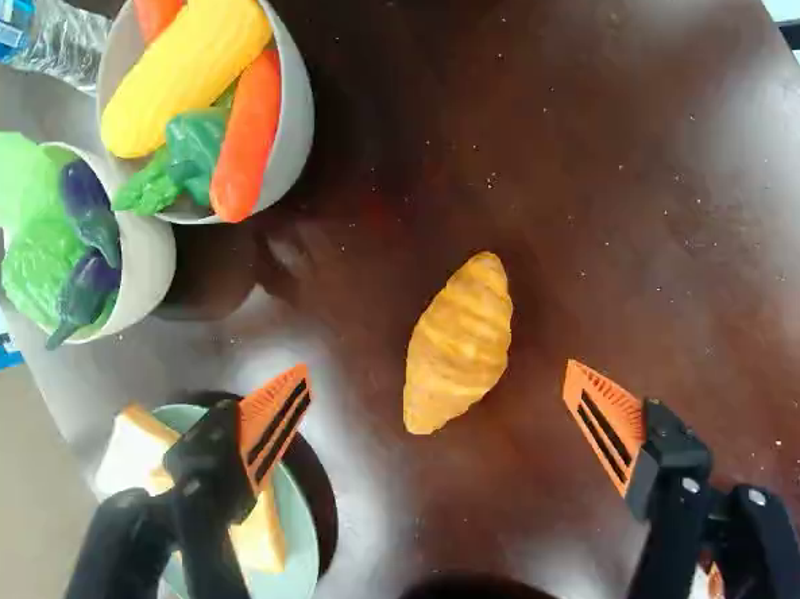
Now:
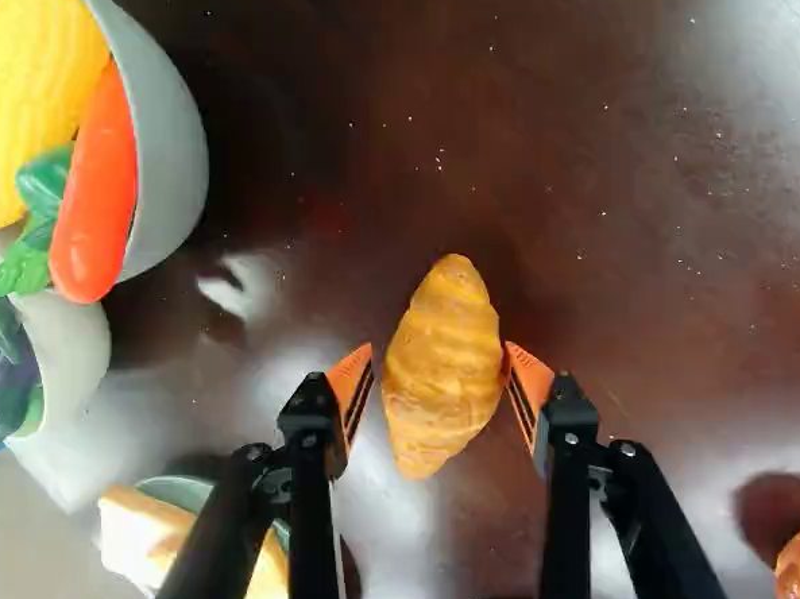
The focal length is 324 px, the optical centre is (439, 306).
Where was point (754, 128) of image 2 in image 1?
[726, 201]
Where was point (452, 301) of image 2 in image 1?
[481, 285]
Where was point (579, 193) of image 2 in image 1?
[591, 225]
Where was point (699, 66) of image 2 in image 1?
[691, 150]
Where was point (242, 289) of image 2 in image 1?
[303, 254]
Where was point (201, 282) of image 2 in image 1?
[271, 243]
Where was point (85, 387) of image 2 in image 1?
[145, 309]
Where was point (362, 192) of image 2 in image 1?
[424, 193]
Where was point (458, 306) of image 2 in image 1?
[485, 290]
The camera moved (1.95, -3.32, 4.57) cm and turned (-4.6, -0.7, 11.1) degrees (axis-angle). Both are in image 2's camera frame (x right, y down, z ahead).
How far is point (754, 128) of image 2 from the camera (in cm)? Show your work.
In image 1: (726, 201)
Lens distortion: too large to triangulate
Depth ≈ 14.1 cm
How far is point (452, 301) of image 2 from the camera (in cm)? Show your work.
In image 1: (481, 285)
Lens distortion: small
Without the rotation = (481, 285) rotated by (4.6, 0.7, -11.1) degrees = (478, 251)
Parallax in y = 251 − 301 = -50 px
Pixels from centre = 251 − 306 = -55 px
Depth = (focal length × move down − pixels from centre × move ahead) / parallax = (324 × (-3.32) − (-55) × 4.57) / (-50) = (-1075.68 − (-251.35)) / (-50) = -824.33 / (-50) = 16.5 cm
